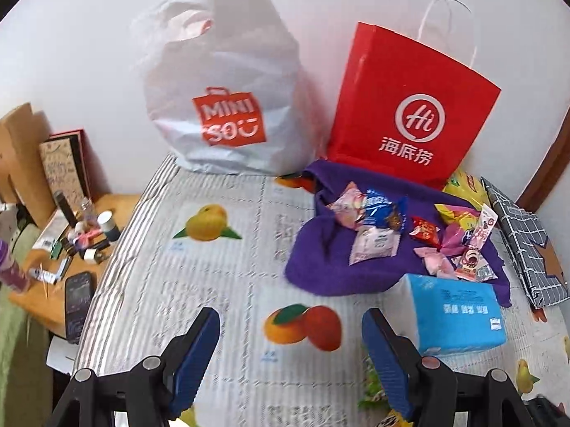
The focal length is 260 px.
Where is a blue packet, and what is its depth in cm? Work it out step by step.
Pixel: (381, 212)
Edges: (381, 228), (388, 198)
Size in the image = sqrt((388 - 381)^2 + (228 - 198)^2) = 31 px
True size: about 3.8 cm
Depth = focal length * true size / size in the image = 260 * 3.8 / 31 = 31.9 cm
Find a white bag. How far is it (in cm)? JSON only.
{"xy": [224, 90], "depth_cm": 26.6}
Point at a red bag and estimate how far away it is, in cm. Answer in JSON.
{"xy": [411, 109], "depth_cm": 31.4}
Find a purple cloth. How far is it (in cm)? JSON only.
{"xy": [316, 268], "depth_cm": 27.2}
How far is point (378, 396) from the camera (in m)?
0.20
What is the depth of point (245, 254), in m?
0.30
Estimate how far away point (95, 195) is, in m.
0.56
